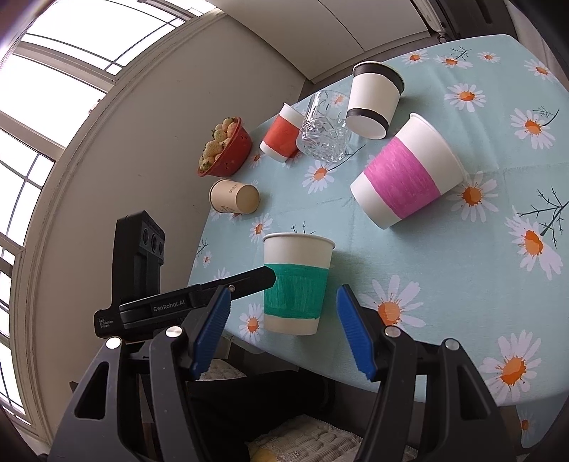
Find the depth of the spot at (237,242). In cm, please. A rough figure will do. About 40 cm.
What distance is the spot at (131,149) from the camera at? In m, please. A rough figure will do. About 0.62 m.
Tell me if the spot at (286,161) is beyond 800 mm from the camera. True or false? False.
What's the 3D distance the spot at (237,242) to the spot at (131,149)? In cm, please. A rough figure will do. About 62 cm.
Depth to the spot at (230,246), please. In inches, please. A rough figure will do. About 16 in.
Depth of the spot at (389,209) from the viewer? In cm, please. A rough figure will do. About 16 cm.
